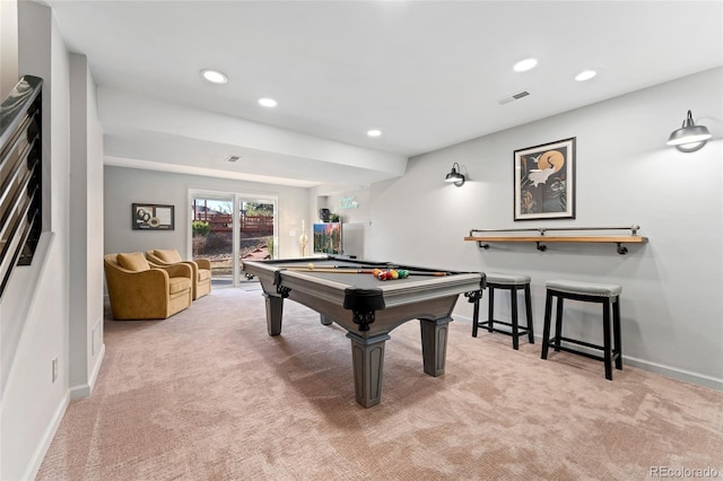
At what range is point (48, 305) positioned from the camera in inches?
66.6

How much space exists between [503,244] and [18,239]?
13.3 ft

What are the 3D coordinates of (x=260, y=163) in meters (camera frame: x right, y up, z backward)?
(-1.36, 1.04, -4.03)

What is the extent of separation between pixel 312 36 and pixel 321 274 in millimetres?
1839

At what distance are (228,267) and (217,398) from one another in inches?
202

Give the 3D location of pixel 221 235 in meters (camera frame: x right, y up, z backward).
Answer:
(-3.13, 0.11, -6.73)

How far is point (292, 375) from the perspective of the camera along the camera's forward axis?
2488 millimetres

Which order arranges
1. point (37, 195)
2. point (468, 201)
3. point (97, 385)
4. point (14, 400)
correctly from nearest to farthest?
point (14, 400) → point (37, 195) → point (97, 385) → point (468, 201)

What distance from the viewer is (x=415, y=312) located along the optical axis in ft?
7.39

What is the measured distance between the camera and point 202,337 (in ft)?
11.2

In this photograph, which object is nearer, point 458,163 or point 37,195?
point 37,195

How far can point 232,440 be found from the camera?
5.55 feet

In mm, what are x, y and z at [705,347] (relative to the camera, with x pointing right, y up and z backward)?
(2702, -838, -2357)

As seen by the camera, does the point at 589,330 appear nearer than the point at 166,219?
Yes

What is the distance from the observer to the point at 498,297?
147 inches

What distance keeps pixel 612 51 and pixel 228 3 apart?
8.33 ft

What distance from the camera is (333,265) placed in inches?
142

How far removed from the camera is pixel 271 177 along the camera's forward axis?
6695 mm

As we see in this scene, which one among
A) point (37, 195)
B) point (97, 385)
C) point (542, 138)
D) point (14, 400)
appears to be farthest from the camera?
point (542, 138)

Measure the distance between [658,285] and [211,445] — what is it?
140 inches

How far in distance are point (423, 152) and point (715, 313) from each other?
3.49 m

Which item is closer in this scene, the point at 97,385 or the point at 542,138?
the point at 97,385

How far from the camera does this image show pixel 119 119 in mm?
2684
